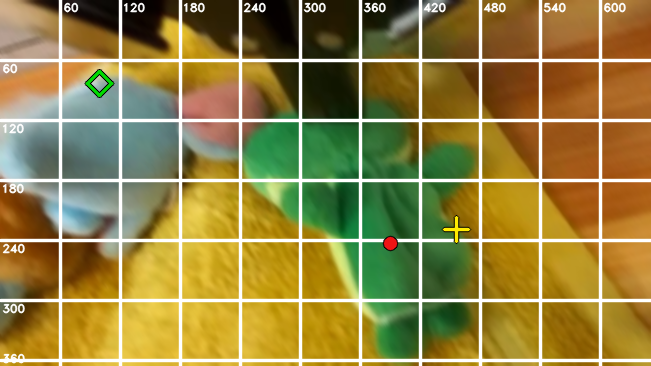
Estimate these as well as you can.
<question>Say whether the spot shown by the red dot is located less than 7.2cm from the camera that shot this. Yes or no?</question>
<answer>no</answer>
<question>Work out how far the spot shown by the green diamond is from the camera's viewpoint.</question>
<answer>20.8cm</answer>
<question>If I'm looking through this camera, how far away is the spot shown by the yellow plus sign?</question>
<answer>19.6cm</answer>
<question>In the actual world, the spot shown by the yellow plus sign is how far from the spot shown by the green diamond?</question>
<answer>10.3cm</answer>
